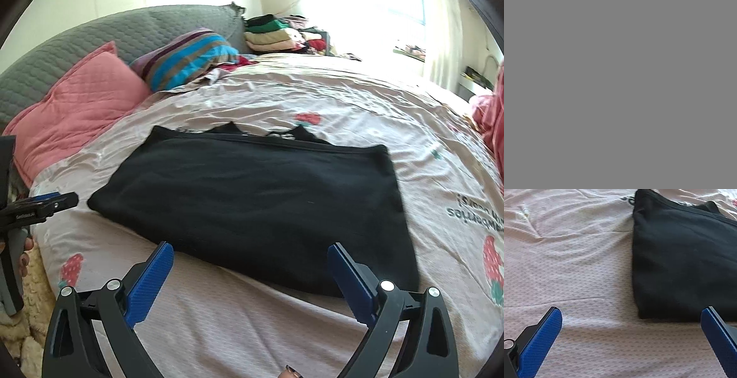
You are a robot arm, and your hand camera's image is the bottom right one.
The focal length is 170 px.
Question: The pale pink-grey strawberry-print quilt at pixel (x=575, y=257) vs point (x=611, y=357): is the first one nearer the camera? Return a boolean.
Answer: false

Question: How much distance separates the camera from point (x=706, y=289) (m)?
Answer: That's 0.168 metres.

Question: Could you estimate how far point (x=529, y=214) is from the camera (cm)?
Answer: I'd say 25.4 centimetres.

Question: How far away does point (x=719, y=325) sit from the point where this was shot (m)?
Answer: 0.085 metres from the camera.

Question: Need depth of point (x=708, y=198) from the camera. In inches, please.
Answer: About 13.2 inches.

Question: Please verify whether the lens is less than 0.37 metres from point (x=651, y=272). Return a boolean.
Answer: true

